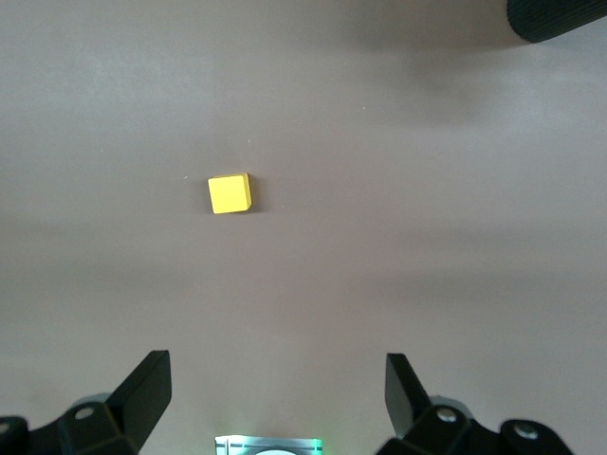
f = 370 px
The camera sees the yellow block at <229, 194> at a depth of 20.4 inches.
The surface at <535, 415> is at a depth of 25.5 inches.
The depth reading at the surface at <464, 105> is 20.8 inches.
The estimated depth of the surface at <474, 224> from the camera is 22.4 inches.
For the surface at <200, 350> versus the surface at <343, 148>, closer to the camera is the surface at <343, 148>.
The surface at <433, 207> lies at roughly 22.1 inches from the camera.
